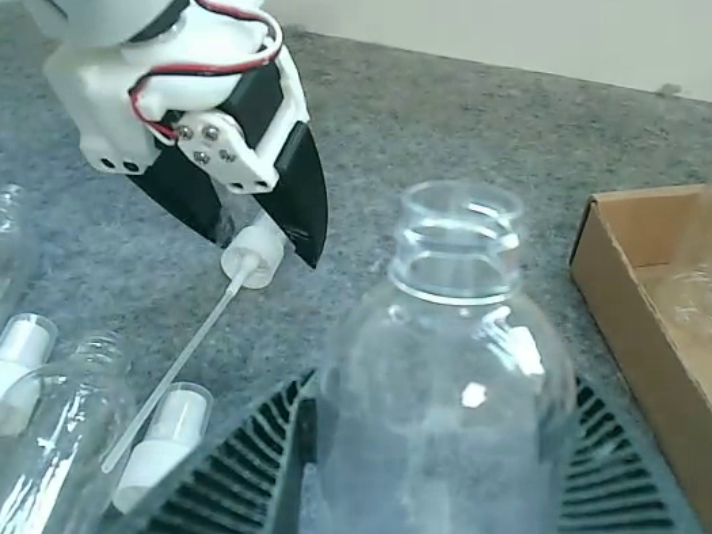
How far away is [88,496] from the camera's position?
8.04 inches

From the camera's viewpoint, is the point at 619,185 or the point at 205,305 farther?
the point at 619,185

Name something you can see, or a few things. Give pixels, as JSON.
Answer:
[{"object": "uncapped bottle", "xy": [456, 296]}]

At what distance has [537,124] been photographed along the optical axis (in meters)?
0.364

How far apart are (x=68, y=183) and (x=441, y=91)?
8.85 inches

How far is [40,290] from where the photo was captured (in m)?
0.271

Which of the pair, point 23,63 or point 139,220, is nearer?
point 139,220

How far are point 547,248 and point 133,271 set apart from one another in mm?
189

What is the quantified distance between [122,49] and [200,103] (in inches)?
1.03

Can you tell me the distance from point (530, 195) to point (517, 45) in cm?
14.9

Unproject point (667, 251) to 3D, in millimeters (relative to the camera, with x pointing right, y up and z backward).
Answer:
(140, 7, -266)

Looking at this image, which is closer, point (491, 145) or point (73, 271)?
point (73, 271)

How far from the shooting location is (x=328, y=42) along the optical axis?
448 mm

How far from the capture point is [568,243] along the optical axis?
286 mm

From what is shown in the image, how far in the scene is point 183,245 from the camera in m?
0.291

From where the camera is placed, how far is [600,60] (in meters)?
0.393

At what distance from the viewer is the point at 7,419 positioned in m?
0.216

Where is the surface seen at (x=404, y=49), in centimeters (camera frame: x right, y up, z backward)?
(3.5, 15.7, -43.8)
